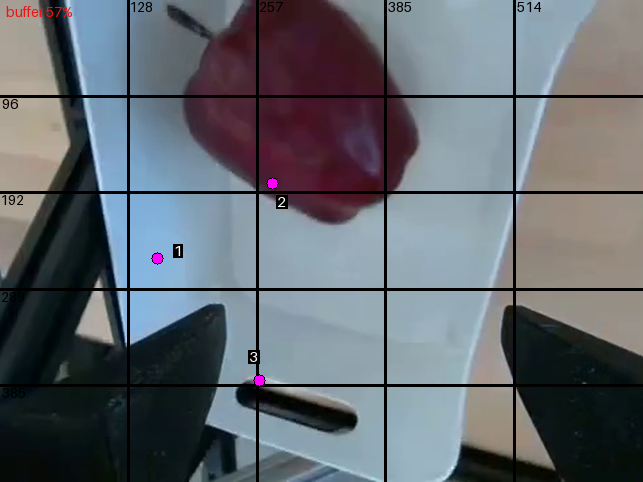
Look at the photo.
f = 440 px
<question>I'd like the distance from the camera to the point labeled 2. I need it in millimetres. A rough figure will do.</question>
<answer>159 mm</answer>
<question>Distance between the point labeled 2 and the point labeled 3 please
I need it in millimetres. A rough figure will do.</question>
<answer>99 mm</answer>
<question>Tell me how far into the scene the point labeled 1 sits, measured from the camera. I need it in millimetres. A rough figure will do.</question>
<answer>177 mm</answer>
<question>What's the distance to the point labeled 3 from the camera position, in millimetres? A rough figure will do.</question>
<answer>205 mm</answer>
